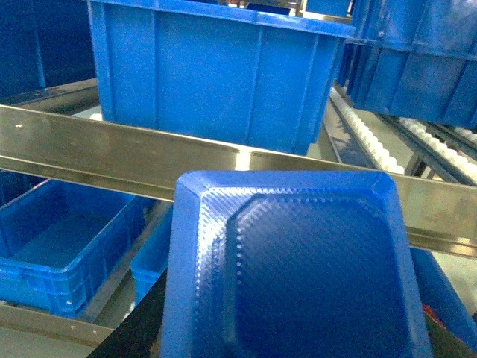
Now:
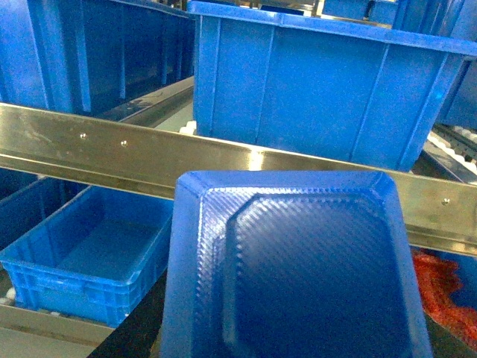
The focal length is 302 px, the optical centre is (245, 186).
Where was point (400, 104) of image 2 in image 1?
[285, 86]
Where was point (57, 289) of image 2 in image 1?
out of view
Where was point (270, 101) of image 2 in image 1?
[163, 84]
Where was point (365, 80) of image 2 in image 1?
[247, 63]
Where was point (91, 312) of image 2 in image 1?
[34, 301]
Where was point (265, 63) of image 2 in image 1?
[151, 47]
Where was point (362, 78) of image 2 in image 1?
[244, 61]
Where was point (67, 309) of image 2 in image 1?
[11, 297]
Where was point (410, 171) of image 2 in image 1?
[309, 156]
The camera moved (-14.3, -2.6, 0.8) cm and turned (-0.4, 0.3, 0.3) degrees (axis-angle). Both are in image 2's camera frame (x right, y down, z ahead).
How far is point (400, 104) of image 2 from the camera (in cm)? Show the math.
In image 1: (285, 86)
Lens distortion: small
Without the rotation = (285, 86) rotated by (0.4, -0.3, -0.3) degrees = (283, 84)
Parallax in x = 283 - 400 = -117 px
Pixels from centre = 283 - 245 = 38 px
Depth = (focal length * move right - pixels from centre * move ahead) / parallax = (302 * (-14.3) - 38 * 0.8) / (-117) = (-4318.6 - 30.4) / (-117) = -4349 / (-117) = 37.2 cm
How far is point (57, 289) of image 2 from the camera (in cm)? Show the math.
In image 1: out of view, so can't triangulate
Estimated depth: about 66.7 cm
